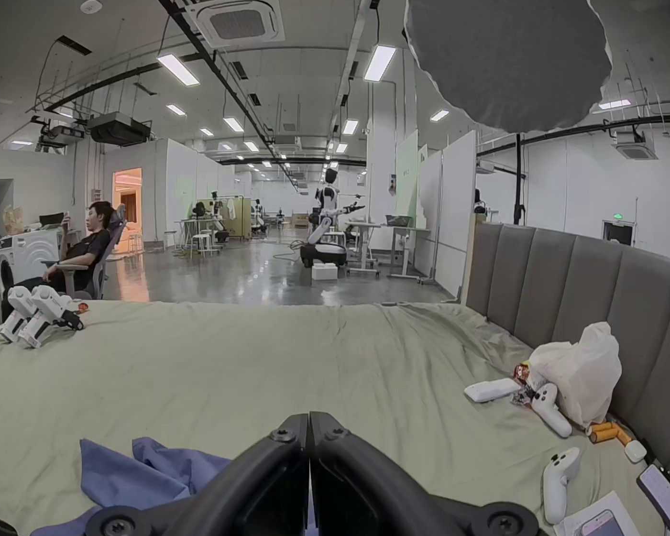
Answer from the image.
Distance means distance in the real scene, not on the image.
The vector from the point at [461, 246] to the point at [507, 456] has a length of 2.6 metres.
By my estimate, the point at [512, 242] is 0.8 metres from the camera.
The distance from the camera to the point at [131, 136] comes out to 5.1 metres.
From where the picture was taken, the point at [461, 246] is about 2.7 metres away.
